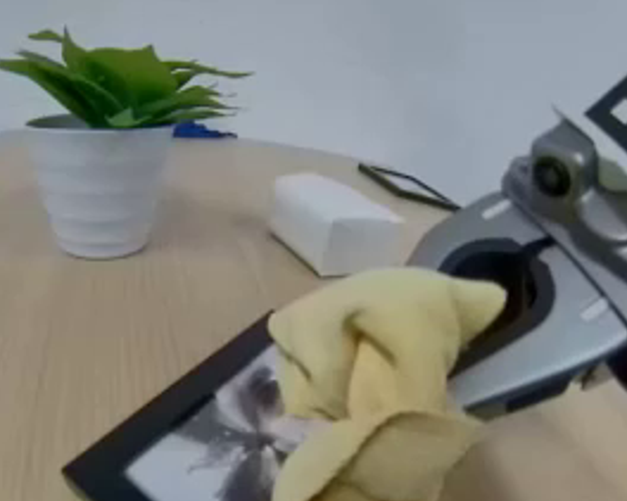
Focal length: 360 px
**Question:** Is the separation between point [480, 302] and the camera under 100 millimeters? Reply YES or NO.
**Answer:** NO

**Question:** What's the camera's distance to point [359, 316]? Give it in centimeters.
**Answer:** Depth: 11.6 centimeters.

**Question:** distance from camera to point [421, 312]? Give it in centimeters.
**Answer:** About 11.9 centimeters.

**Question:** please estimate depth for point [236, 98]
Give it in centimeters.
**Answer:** Close to 85.8 centimeters.

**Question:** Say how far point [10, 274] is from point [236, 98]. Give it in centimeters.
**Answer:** Estimated: 75.9 centimeters.

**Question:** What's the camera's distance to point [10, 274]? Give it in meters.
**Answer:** Its depth is about 0.195 meters.

